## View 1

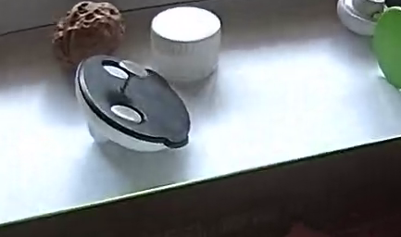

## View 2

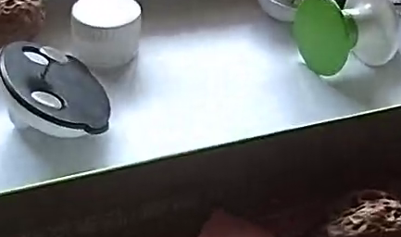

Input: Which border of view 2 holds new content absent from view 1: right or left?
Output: right
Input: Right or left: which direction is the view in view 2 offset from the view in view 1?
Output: right
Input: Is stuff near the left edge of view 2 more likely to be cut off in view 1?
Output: no
